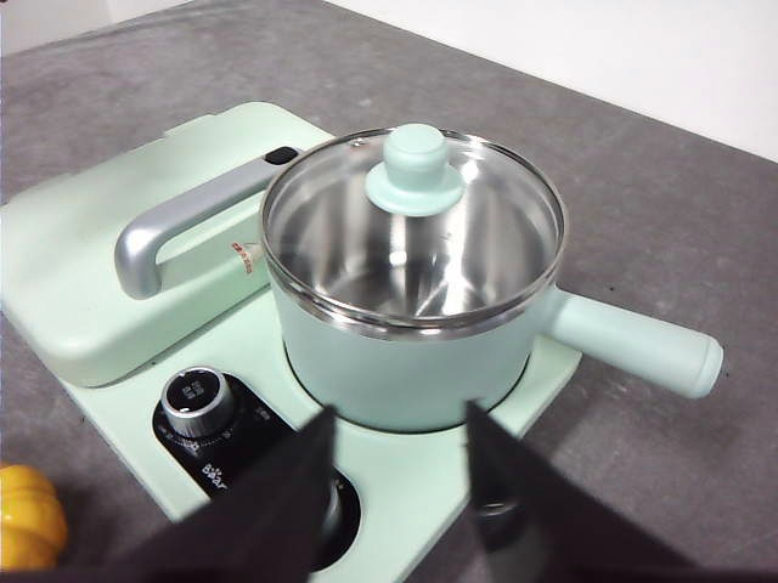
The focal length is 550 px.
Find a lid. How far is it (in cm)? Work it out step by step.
Position in the image: (393, 205)
Edges: (263, 231), (564, 231)
Apparent size = 564 - 263 = 301 px
Physical size ≈ 15.1 cm
Distance from the camera = focal length · physical size / apparent size = 550 · 15.1 / 301 = 27.6 cm
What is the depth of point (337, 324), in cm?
24.2
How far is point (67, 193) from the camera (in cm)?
38.0
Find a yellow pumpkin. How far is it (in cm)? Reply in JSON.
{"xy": [33, 533], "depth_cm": 26.8}
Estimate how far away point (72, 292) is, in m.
0.316
